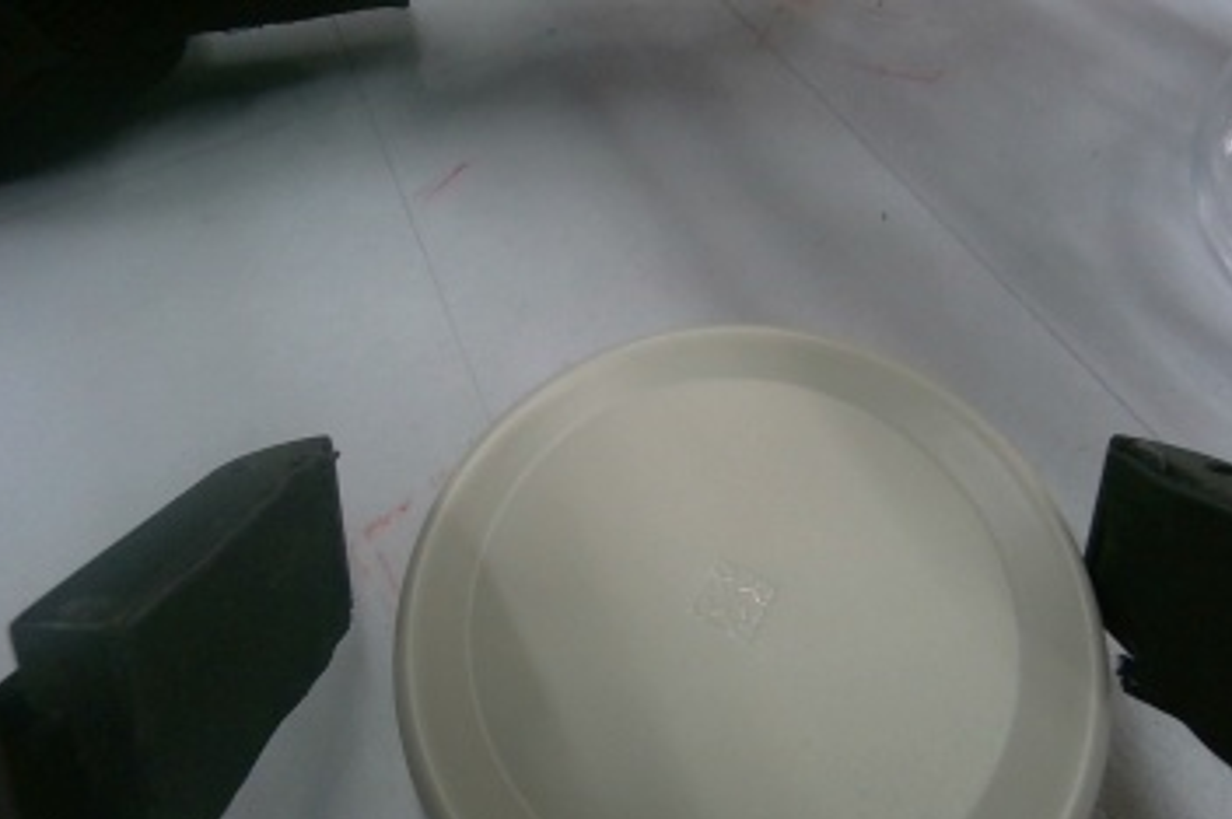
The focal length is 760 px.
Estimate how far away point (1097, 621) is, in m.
0.073
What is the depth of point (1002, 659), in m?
0.084
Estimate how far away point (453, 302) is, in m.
0.144
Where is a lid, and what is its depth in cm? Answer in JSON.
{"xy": [750, 635], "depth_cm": 8.7}
